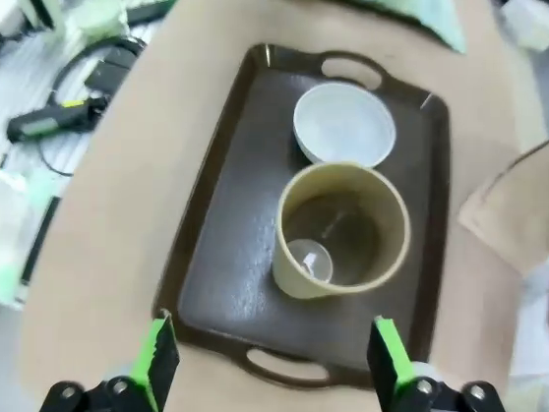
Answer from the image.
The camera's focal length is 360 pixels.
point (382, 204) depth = 24.6 centimeters
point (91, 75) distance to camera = 60.8 centimeters
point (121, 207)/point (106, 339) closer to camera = Point (106, 339)
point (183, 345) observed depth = 33.4 centimeters
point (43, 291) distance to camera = 33.8 centimeters
